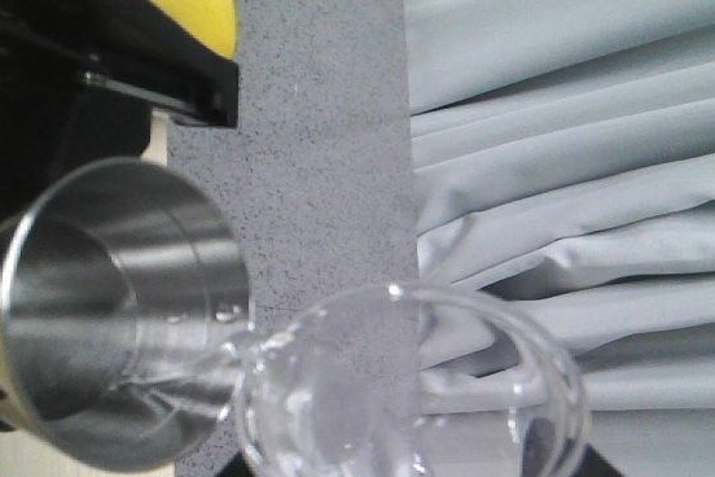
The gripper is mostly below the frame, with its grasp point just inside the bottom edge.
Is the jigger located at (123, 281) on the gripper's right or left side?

left

